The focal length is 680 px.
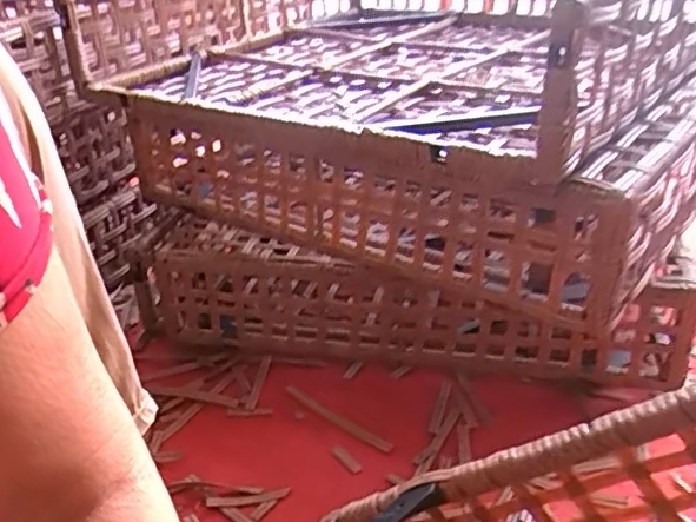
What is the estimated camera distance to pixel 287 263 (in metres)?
0.800

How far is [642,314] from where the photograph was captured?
0.765m

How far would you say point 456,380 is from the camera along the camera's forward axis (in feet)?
2.714

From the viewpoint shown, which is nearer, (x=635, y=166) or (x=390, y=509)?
(x=390, y=509)

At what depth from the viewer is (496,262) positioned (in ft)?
2.441

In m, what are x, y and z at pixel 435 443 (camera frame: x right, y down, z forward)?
(0.096, 0.204, 0.747)

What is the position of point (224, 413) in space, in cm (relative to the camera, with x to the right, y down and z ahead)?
(-15.6, 19.1, 82.5)

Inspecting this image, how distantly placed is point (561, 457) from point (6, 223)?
358 mm

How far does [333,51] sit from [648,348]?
60.4 cm

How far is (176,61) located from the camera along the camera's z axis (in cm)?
96.1

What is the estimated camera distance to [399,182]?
25.80 inches

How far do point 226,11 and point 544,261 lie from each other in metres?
0.667

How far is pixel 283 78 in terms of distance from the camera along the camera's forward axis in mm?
888

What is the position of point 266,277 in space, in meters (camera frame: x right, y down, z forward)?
(-0.101, 0.021, 0.829)

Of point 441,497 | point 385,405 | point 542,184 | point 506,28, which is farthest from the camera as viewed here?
point 506,28

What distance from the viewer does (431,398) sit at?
807 mm

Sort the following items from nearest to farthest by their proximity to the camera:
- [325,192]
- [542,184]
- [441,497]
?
[441,497] → [542,184] → [325,192]

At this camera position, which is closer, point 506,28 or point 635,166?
point 635,166

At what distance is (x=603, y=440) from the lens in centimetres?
41.4

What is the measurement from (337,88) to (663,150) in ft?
1.187

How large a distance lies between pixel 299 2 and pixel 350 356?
60.9 centimetres

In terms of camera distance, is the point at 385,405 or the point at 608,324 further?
the point at 385,405

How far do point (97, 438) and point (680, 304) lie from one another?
0.668 meters
